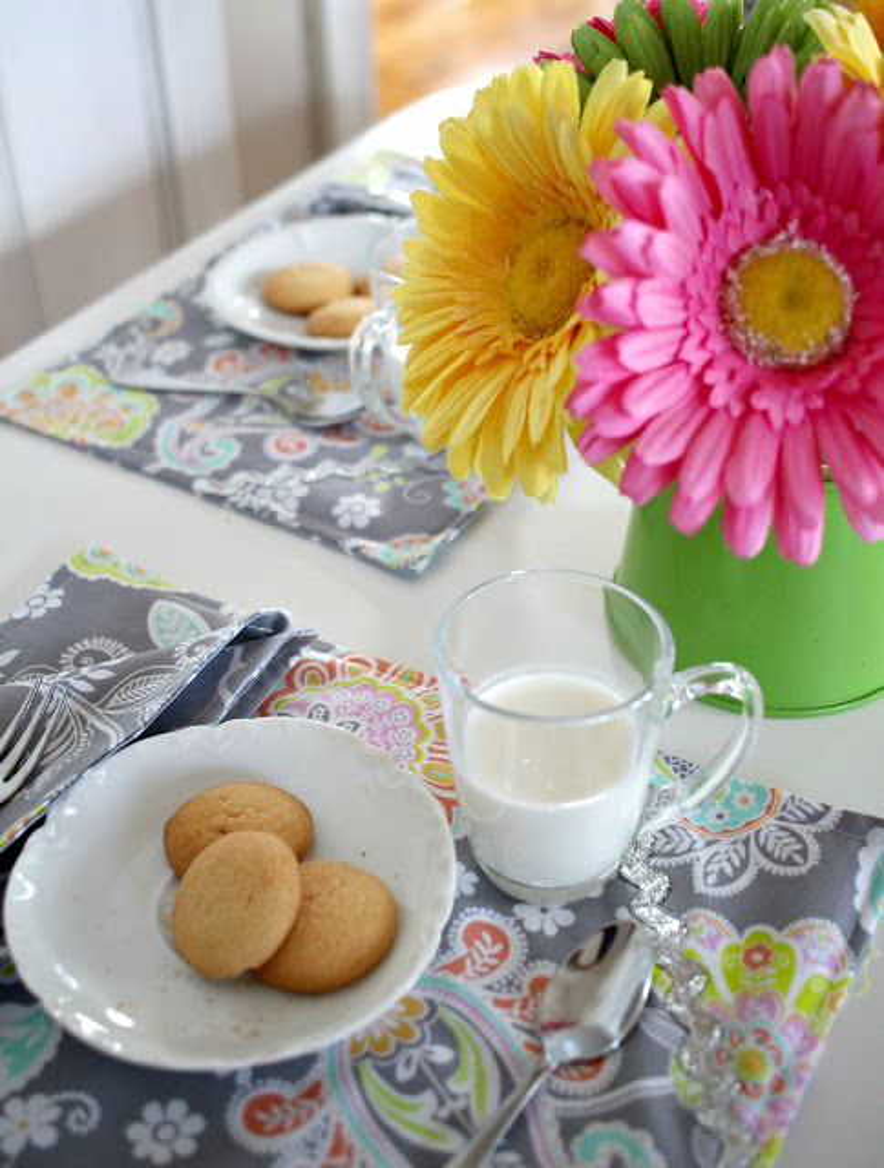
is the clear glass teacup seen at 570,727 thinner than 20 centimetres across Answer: Yep.
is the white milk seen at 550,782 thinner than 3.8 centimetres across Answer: Nope.
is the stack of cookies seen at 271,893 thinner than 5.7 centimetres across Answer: Nope.
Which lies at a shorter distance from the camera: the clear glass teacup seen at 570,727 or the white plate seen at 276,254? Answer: clear glass teacup
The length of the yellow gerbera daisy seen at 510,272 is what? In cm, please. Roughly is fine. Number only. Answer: 15
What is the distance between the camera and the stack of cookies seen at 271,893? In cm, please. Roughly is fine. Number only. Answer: 57
